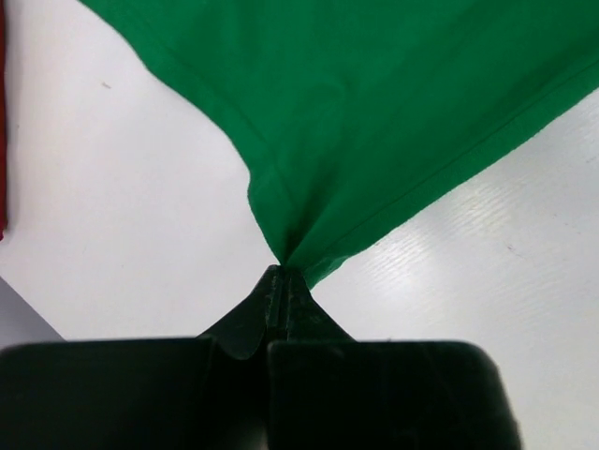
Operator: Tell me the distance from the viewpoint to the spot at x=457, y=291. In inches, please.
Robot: ~9.8 inches
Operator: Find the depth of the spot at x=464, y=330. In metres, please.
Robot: ~0.258 metres
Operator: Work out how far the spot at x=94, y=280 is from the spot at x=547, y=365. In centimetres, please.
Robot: ~39.1 centimetres
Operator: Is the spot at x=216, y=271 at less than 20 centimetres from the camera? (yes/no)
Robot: no
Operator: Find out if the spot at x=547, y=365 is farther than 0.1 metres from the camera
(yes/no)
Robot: yes
